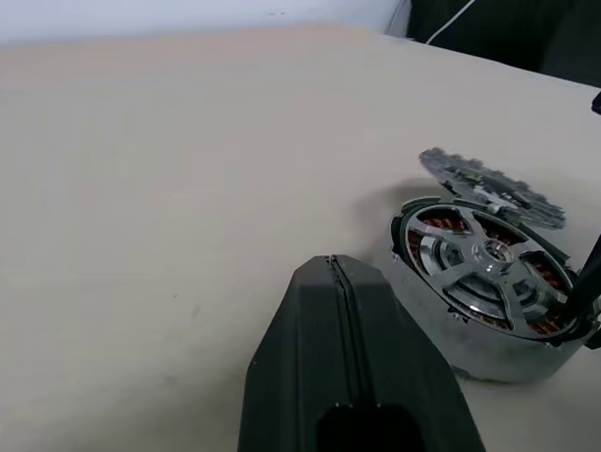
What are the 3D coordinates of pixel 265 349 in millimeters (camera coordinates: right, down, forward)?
(-6, 20, 70)

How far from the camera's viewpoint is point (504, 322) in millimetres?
163

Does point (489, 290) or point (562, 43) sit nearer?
point (489, 290)

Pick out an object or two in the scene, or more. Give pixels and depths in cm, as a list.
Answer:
- windings (484, 256): 18.3 cm
- lid (489, 181): 24.4 cm

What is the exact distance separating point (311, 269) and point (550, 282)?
146mm

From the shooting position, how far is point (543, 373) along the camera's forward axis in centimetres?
16.8

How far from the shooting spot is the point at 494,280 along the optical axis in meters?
0.173

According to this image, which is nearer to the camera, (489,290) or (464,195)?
(489,290)

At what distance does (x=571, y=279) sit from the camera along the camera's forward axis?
0.191 meters

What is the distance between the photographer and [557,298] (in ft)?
0.583

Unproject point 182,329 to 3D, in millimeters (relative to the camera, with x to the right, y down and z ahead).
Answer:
(-49, 43, 181)

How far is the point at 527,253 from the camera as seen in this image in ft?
0.660

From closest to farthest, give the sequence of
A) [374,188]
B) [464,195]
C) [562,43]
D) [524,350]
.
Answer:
[524,350]
[464,195]
[374,188]
[562,43]

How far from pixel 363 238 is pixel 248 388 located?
18.9cm

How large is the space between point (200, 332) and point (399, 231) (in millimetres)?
96

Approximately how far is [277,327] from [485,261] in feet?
0.438

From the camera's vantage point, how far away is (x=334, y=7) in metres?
0.861

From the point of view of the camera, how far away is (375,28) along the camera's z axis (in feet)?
3.083
